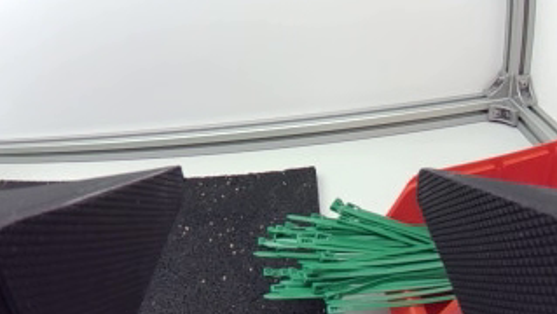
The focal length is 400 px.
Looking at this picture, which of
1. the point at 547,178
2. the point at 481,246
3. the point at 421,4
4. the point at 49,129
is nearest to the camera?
the point at 481,246

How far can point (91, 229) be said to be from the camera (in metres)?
0.068

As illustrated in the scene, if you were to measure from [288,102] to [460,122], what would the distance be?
0.991ft

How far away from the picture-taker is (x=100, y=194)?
2.81 inches

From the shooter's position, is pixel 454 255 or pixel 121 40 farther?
pixel 121 40

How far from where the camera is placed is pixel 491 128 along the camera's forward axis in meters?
0.612

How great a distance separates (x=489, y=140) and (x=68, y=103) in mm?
760

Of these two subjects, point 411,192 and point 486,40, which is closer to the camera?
point 411,192

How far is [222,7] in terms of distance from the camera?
58.6 centimetres

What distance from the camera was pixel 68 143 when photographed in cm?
69.6

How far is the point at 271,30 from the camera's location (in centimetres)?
60.5

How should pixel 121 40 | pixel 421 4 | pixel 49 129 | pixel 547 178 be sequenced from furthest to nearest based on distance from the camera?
pixel 49 129 > pixel 121 40 > pixel 421 4 > pixel 547 178

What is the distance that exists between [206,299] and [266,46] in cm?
40.0

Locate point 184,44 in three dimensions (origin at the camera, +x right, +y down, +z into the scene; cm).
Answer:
(-15.7, -18.0, 62.1)

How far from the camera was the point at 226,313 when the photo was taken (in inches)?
15.49

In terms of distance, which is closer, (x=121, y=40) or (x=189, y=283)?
(x=189, y=283)

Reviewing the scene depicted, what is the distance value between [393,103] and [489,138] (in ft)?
0.589

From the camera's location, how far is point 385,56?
0.624 m

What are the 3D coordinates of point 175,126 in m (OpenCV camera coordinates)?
(-0.185, -0.051, 0.697)

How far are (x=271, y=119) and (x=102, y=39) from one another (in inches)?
12.92

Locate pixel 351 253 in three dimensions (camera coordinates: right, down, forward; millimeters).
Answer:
(63, 87, 341)

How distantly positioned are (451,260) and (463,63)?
0.633 metres

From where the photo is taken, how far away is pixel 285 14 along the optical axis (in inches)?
23.26
